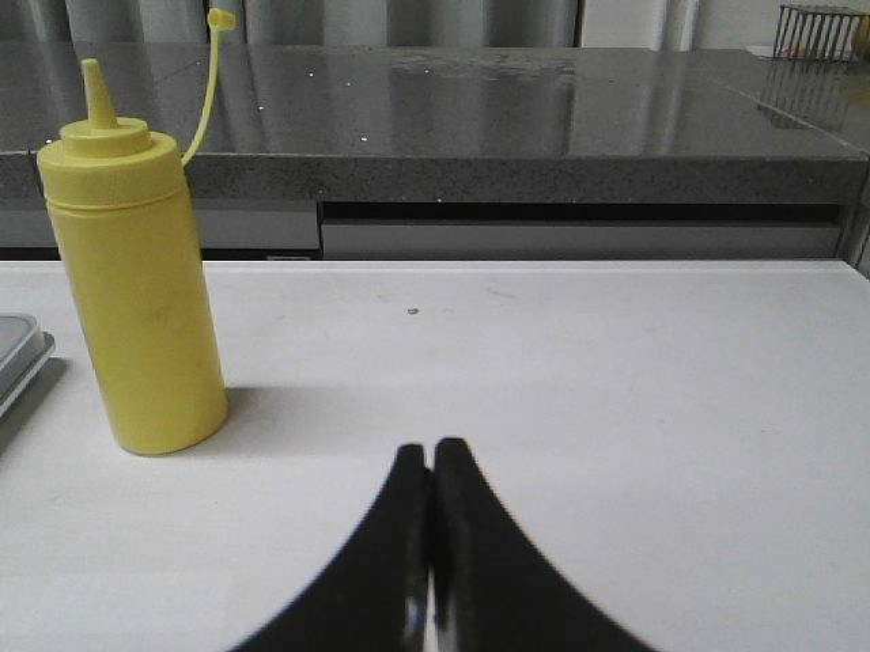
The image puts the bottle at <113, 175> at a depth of twenty-eight centimetres.
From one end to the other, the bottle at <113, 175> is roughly twenty centimetres.
